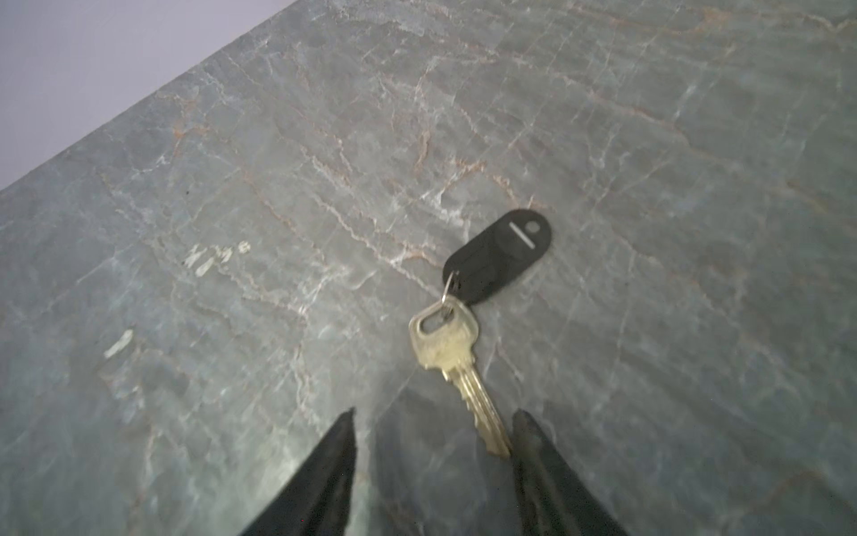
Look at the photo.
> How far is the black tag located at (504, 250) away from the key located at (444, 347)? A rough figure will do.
Approximately 43 mm
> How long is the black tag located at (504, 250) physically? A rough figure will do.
Approximately 48 mm
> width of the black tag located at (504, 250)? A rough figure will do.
Approximately 22 mm
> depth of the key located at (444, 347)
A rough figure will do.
Approximately 112 mm
